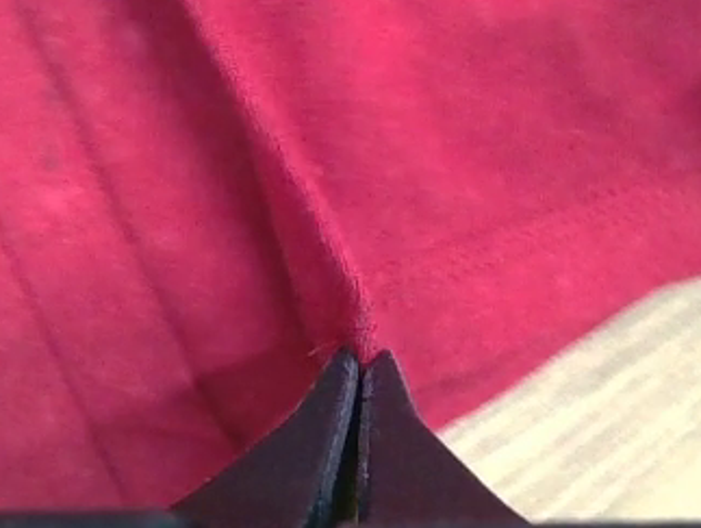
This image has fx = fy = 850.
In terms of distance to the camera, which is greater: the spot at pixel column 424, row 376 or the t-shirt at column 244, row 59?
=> The spot at pixel column 424, row 376
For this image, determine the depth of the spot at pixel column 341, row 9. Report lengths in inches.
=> Approx. 5.8 in
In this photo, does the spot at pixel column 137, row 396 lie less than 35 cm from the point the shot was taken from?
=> Yes
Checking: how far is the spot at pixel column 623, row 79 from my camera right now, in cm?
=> Approx. 17.6 cm
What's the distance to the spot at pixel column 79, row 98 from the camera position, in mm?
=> Approx. 136 mm
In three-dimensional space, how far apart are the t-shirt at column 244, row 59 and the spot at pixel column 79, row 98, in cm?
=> Approx. 2.7 cm
